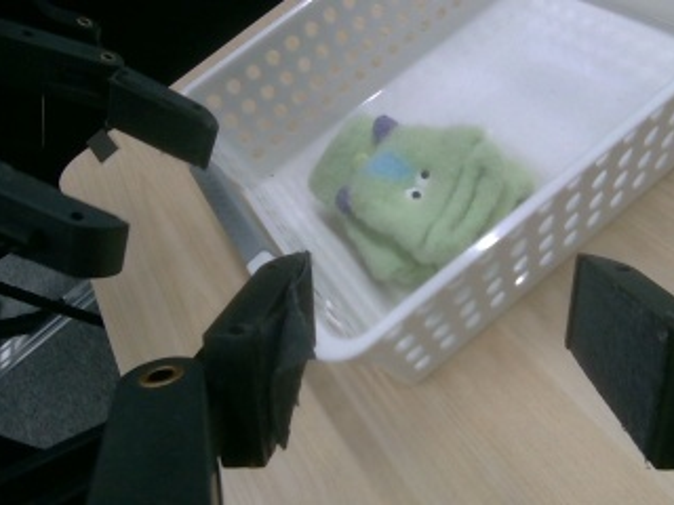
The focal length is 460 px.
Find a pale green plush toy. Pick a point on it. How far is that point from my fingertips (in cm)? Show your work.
Where the fingertips would meet: pixel (435, 279), depth ≈ 11.2 cm
Pale green plush toy: pixel (420, 184), depth ≈ 23.3 cm
Ahead = object depth − fingertip depth = 23.3 − 11.2 = 12.1 cm
Right of the fingertips ≈ 0.2 cm
Down from the fingertips ≈ -4.1 cm
Straight-line distance = √(ahead² + right² + down²) = √(12.1² + 0.2² + (-4.1)²) = 12.8 cm
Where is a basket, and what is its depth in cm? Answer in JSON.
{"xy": [599, 83], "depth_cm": 28.0}
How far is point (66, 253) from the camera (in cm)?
11.9
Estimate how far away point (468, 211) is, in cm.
21.1
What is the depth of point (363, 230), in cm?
24.5
